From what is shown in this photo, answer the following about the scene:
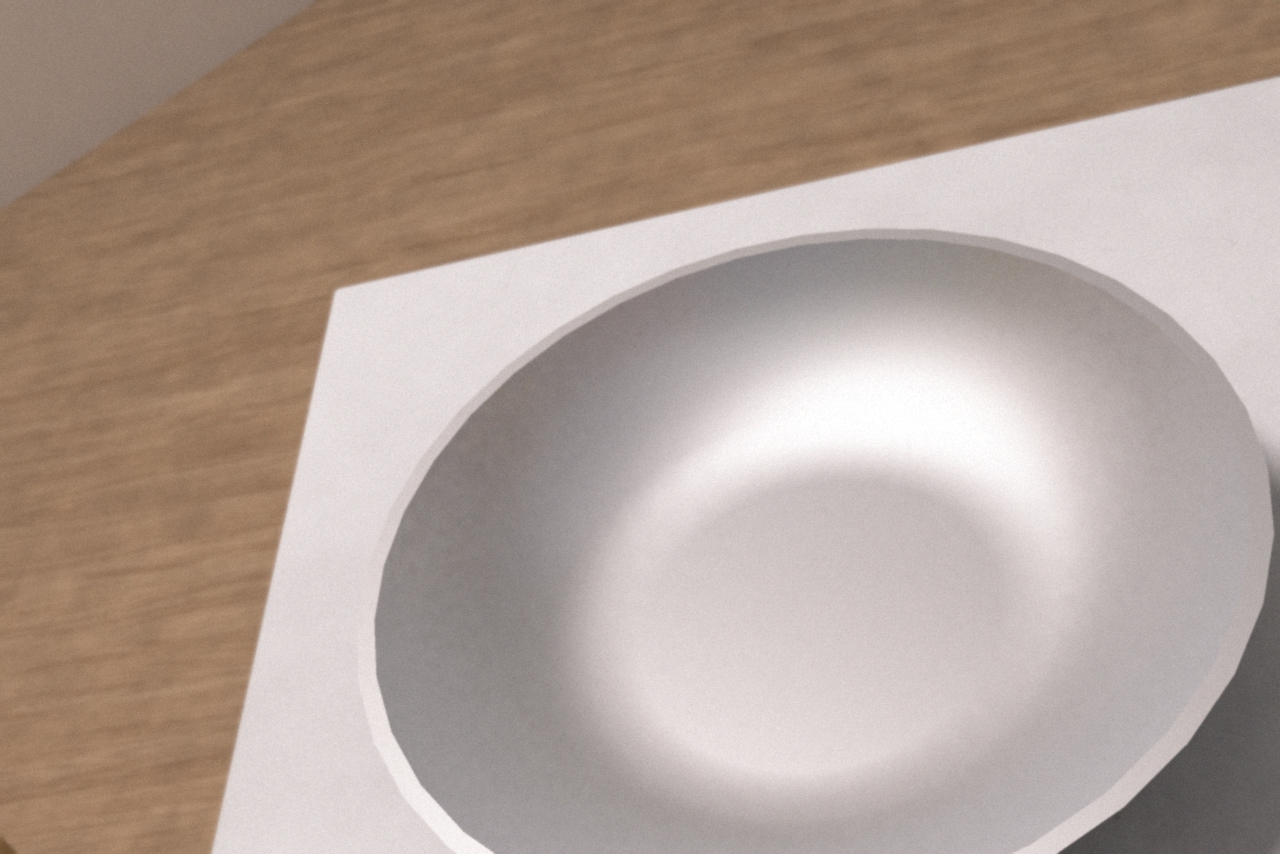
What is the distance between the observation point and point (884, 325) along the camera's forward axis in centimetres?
30.9

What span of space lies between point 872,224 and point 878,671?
4.80 inches

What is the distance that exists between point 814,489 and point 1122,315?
0.06 meters

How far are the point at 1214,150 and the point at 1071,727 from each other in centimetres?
15.1

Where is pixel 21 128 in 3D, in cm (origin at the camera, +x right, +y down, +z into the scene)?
(-88.9, -42.9, 238.6)

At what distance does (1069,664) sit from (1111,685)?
11mm

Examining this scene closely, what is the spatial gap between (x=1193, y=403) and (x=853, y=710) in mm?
72

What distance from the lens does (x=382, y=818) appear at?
280mm

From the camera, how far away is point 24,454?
196.5 centimetres

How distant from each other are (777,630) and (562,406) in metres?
0.06

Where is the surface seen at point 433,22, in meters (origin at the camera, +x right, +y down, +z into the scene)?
(-0.305, -0.597, 2.450)

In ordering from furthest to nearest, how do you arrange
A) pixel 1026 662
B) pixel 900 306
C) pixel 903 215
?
pixel 903 215
pixel 900 306
pixel 1026 662

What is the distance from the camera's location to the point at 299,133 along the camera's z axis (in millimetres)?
2327

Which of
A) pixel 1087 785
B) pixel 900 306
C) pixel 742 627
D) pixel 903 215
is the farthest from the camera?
pixel 903 215

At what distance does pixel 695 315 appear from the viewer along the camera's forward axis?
1.039ft

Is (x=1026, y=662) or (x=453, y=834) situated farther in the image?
(x=1026, y=662)

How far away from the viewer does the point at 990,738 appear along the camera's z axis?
25.4 centimetres

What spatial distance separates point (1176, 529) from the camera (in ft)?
0.84

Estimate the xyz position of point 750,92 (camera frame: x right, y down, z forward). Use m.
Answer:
(0.139, -0.419, 2.081)

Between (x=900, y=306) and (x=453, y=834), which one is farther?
(x=900, y=306)

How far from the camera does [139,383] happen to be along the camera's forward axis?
2002mm

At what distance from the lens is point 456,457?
0.986ft
